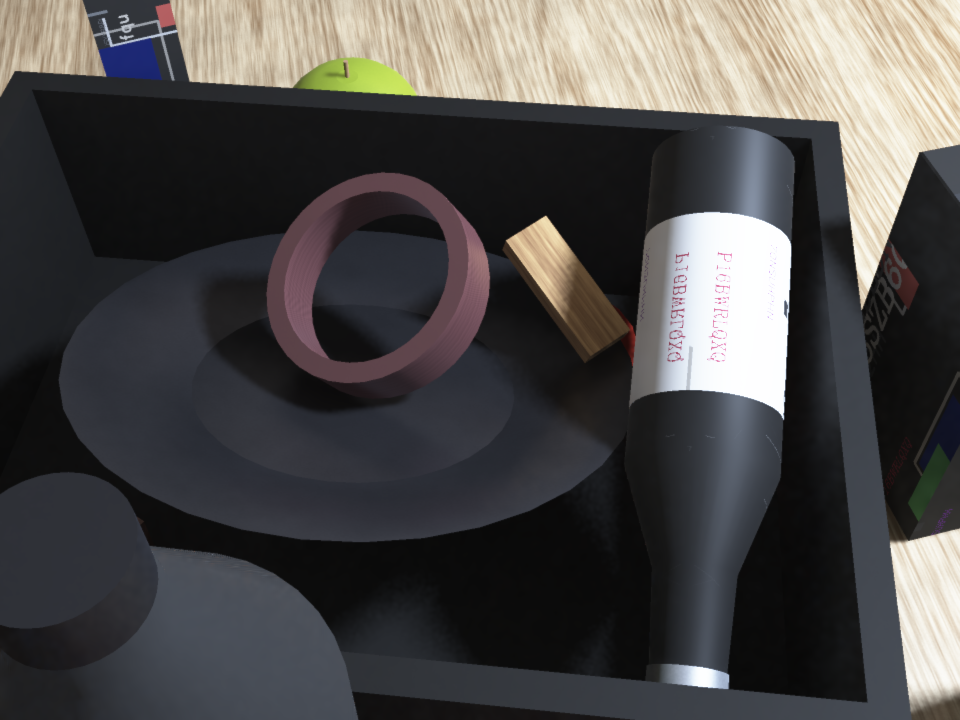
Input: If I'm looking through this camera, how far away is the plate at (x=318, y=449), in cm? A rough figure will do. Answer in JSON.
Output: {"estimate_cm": 47}
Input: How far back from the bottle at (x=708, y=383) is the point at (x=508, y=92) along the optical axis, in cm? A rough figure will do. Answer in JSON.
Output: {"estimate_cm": 32}
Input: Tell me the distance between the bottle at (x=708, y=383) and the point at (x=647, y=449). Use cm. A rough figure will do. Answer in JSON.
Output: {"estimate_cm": 3}
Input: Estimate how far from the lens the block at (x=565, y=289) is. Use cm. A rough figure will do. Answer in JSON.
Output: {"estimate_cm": 52}
